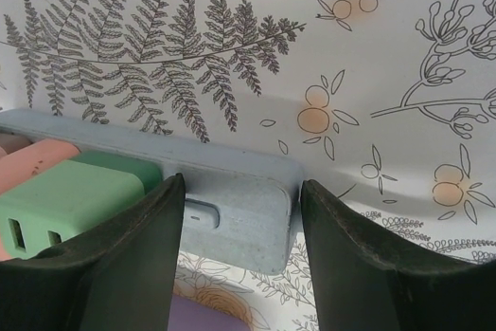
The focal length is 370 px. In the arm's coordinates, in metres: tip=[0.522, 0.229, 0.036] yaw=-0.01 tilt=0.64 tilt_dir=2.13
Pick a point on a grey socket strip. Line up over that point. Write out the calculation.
Grey socket strip: at (237, 182)
Going straight down, the gripper lands at: (242, 185)
Gap right in the image ≈ 0.001 m
Gap up in the image ≈ 0.005 m
Image right, in the arm's axes = (cos(yaw), sin(yaw)) = (cos(-0.01), sin(-0.01)) = (1.000, -0.010)
Image up, in the arm's axes = (-sin(yaw), cos(yaw)) = (0.010, 1.000)
Move = gap right × image right + gap up × image up = 0.001 × (1.000, -0.010) + 0.005 × (0.010, 1.000) = (0.001, 0.005) m
Target = tip + move = (0.522, 0.229) + (0.001, 0.005) = (0.523, 0.234) m
Length of the move = √(0.001² + 0.005²) = 0.005 m
Lined up before the move (within 0.02 m)? 0.005 < 0.02, so yes
